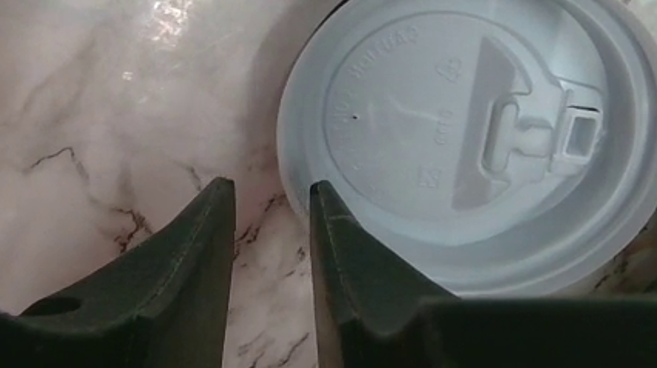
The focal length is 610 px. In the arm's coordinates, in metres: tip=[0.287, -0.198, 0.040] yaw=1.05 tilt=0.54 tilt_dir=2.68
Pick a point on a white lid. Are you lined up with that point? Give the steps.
White lid: pixel (480, 102)
Spot straight below the gripper: (275, 170)
Error right in the image ≈ 0.054 m
Error up in the image ≈ 0.019 m
Image right, in the arm's axes = (cos(yaw), sin(yaw)) = (cos(1.05), sin(1.05)) = (0.498, 0.867)
Image up, in the arm's axes = (-sin(yaw), cos(yaw)) = (-0.867, 0.498)
Move = error right × image right + error up × image up = 0.054 × (0.498, 0.867) + 0.019 × (-0.867, 0.498) = (0.010, 0.056) m
New position = tip + move = (0.287, -0.198) + (0.010, 0.056) = (0.297, -0.142) m
Distance to move = √(0.010² + 0.056²) = 0.057 m
Lined up (within 0.02 m)? 0.057 ≥ 0.02, so no
